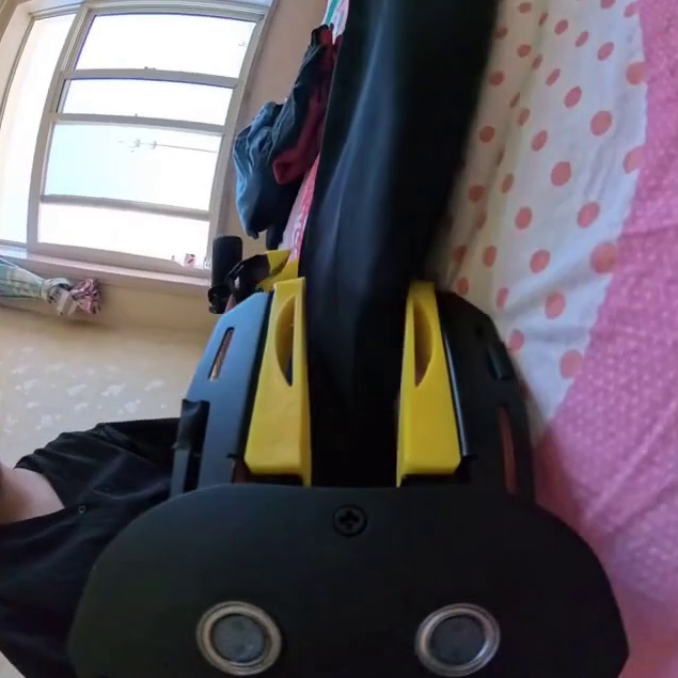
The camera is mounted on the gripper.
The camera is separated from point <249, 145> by 55 centimeters.
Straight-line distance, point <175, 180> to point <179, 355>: 88 centimeters.
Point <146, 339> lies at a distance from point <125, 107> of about 123 centimeters.
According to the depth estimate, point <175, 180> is 126 centimeters from the camera.
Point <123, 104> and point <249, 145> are 128 centimeters apart.
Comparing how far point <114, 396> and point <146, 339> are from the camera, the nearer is point <114, 396>.
